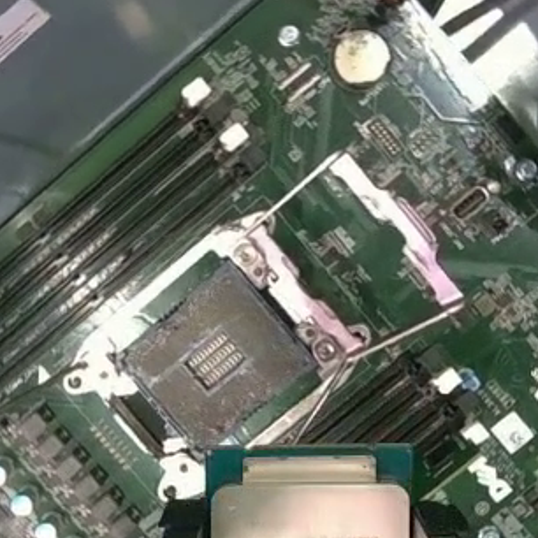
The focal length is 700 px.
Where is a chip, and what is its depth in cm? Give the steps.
Pixel: (222, 354)
Opposite edges: (160, 410), (273, 312)
Size in the image = sqrt((273 - 160)**2 + (410 - 312)**2) = 150 px
Real size ~ 5.7 cm
Depth = focal length * real size / size in the image = 700 * 5.7 / 150 = 26.6 cm
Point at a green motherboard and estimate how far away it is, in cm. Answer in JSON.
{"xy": [312, 248], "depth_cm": 26.4}
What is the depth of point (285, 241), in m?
0.264
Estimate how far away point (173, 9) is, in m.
0.208
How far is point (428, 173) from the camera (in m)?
0.262
